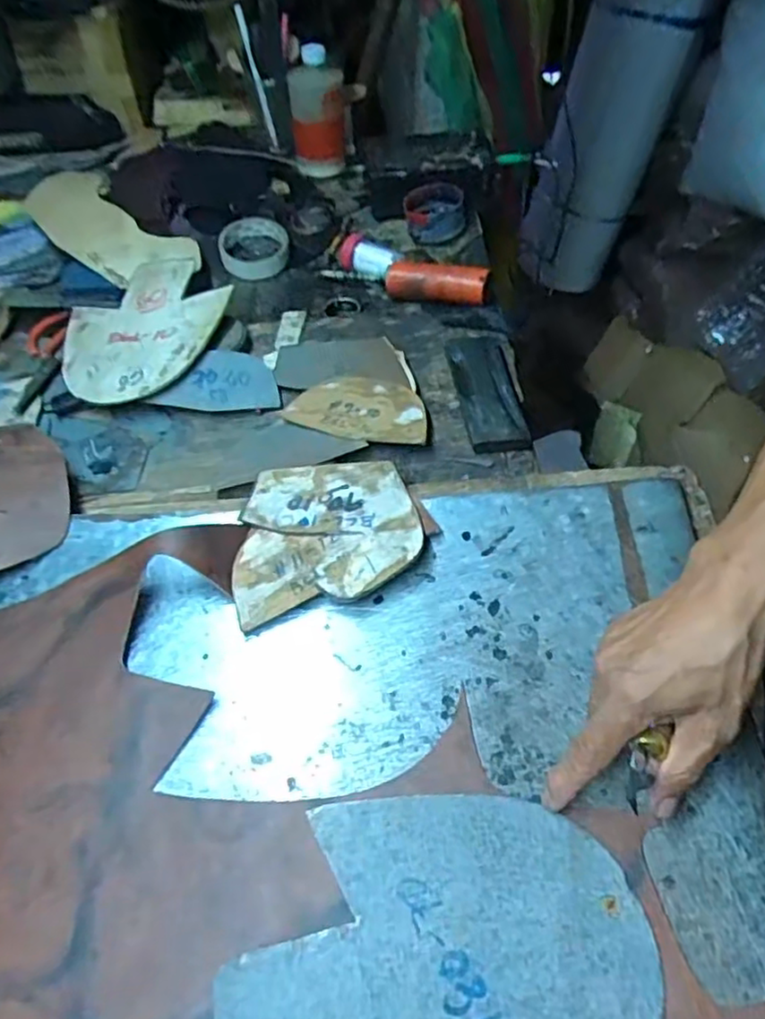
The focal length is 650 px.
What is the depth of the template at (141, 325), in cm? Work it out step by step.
Edge pixels: (69, 392), (231, 285)
Real size: about 20.5 cm
Size in the image = sqrt((231 - 69)^2 + (392 - 285)^2) = 194 px
Distance from the camera = focal length * real size / size in the image = 650 * 20.5 / 194 = 68.7 cm
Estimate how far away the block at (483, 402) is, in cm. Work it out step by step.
Edge pixels: (470, 336), (503, 451)
Real size: about 11.4 cm
Size in the image = sqrt((503 - 470)^2 + (451 - 336)^2) = 120 px
Distance from the camera = focal length * real size / size in the image = 650 * 11.4 / 120 = 61.8 cm
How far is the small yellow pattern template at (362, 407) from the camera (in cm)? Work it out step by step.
Edge pixels: (281, 411), (427, 432)
Real size: about 14.0 cm
Size in the image = sqrt((427 - 281)^2 + (432 - 411)^2) = 148 px
Distance from the camera = focal length * real size / size in the image = 650 * 14.0 / 148 = 61.5 cm
